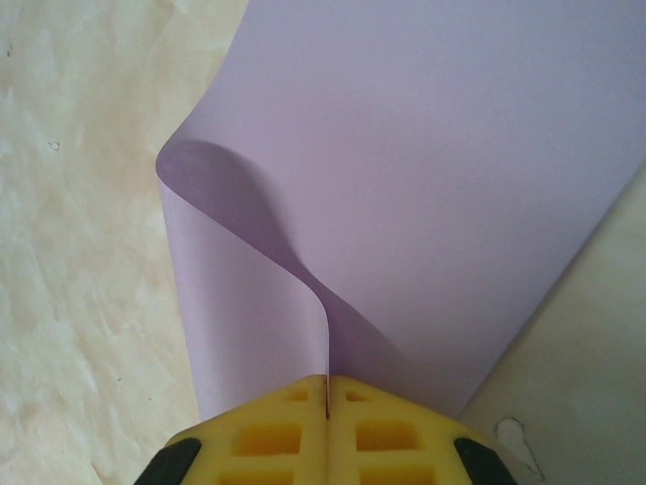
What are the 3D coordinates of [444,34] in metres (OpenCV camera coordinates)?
(0.025, -0.043, 0.081)

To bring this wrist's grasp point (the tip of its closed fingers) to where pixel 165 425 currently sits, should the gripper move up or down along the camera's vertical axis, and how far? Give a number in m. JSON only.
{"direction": "down", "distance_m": 0.022}

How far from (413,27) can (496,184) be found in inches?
1.50

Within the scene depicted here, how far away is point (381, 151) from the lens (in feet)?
0.283

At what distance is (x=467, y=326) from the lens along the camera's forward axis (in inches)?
3.09

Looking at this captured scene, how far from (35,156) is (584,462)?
0.204 metres

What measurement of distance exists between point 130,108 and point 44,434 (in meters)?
0.137

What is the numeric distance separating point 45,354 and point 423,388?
0.156 m

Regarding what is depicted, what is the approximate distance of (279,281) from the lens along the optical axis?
9.8 centimetres

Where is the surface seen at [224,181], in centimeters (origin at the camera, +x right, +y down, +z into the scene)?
(-2.6, -1.8, 10.6)

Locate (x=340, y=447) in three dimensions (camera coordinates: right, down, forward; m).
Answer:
(0.003, 0.031, 0.062)

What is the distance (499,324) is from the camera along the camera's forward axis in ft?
0.250

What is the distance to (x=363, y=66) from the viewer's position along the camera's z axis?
0.089 m

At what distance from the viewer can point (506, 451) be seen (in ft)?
0.250

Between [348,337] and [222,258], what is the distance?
1.56 inches

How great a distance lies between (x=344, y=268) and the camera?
0.091m

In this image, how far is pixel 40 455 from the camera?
16.4 centimetres

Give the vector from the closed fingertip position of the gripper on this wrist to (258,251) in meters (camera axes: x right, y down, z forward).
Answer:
(-0.017, -0.034, 0.007)

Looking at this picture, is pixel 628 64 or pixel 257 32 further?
pixel 257 32

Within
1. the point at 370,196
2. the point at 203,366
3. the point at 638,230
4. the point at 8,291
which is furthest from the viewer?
the point at 8,291

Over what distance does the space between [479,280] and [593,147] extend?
0.030m

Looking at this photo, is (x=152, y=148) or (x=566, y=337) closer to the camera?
(x=566, y=337)

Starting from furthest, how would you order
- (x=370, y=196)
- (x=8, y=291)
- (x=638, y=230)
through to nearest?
(x=8, y=291)
(x=370, y=196)
(x=638, y=230)

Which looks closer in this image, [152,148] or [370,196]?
[370,196]

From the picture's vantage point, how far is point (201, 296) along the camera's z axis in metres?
0.108

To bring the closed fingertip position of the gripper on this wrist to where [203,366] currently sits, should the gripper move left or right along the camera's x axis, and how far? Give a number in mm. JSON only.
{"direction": "left", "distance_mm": 34}

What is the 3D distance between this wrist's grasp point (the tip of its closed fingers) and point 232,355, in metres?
0.027
